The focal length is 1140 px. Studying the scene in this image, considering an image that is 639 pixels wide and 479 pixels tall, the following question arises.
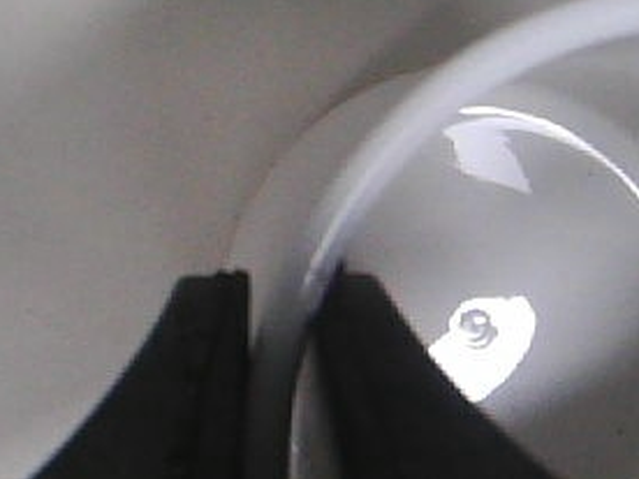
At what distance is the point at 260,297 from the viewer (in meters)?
0.109

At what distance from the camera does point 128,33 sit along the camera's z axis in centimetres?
17.7

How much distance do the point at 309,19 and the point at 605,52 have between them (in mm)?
61

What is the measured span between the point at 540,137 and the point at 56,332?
0.079 metres

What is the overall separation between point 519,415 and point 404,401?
3.73 inches

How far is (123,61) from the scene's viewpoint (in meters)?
0.177

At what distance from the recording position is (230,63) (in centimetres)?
18.2

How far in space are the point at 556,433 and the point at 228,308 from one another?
0.291ft

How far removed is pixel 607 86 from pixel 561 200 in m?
0.024

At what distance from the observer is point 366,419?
85mm

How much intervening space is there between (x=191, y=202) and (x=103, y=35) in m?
0.030

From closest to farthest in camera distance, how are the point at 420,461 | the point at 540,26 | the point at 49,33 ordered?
the point at 420,461 < the point at 540,26 < the point at 49,33

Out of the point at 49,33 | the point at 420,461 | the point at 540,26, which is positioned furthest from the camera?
the point at 49,33

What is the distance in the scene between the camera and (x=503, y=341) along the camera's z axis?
176mm

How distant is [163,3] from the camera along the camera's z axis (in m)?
0.178

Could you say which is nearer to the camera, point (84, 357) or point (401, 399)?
point (401, 399)

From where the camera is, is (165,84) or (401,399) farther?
(165,84)

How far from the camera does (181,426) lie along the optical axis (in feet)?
0.274

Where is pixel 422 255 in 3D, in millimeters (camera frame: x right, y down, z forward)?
(15, 2, 173)

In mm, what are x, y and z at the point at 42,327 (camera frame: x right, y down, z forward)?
(-43, 13, 177)

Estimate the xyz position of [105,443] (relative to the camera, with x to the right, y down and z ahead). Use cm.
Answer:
(-1.5, 1.4, 8.1)

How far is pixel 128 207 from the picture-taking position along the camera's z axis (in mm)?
179
